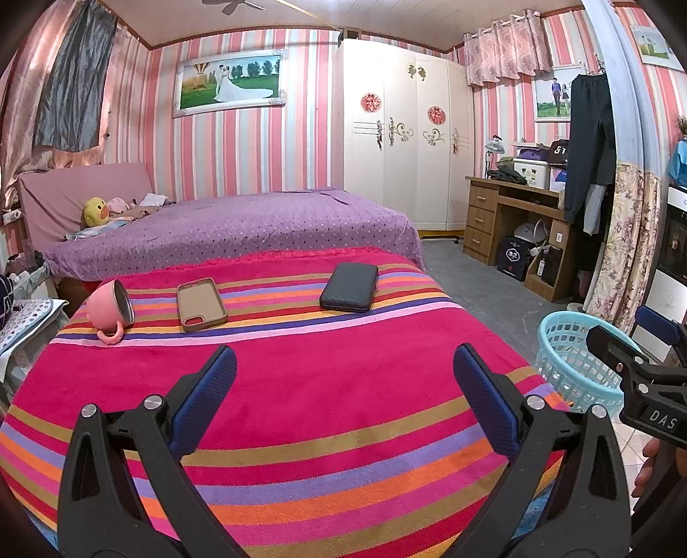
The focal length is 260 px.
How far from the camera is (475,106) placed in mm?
2431

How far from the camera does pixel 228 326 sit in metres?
0.350

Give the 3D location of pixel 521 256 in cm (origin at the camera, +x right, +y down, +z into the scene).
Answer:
(140.2, -13.2, 174.2)

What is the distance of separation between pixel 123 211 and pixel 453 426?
2529 mm

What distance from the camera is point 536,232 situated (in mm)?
1677

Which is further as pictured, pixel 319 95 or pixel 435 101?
pixel 319 95

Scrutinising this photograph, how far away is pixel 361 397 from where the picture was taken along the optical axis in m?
0.240

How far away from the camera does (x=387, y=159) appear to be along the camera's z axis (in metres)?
2.451

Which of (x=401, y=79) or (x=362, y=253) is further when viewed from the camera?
(x=401, y=79)

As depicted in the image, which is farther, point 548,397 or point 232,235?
point 232,235

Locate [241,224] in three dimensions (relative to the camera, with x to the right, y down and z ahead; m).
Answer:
(-0.457, -0.218, 1.119)

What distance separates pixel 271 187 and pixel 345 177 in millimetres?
960

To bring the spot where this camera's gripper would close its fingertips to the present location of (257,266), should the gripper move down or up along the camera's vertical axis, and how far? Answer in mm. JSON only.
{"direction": "up", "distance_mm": 48}

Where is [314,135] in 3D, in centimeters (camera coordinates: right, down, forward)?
(-33.3, -157.7, 275.2)

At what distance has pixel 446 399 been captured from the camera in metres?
0.231

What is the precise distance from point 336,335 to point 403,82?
2833 millimetres

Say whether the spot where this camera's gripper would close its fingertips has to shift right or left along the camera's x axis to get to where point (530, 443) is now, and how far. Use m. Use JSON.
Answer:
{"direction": "right", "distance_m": 0.047}

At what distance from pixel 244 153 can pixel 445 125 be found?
225.1cm

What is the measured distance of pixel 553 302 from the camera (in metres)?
1.422

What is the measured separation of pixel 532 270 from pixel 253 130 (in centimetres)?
303.9

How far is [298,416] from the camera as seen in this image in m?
0.217

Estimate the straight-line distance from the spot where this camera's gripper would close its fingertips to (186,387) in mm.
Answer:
79

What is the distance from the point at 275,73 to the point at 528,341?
133.03 inches

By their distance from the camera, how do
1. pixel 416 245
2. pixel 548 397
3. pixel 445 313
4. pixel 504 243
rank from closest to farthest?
pixel 548 397 < pixel 445 313 < pixel 416 245 < pixel 504 243

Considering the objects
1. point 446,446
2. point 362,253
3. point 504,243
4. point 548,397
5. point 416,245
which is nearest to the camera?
point 446,446

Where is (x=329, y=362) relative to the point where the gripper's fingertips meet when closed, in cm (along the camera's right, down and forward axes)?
(-1.5, 6.6, 16.0)

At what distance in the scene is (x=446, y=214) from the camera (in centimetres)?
281.1
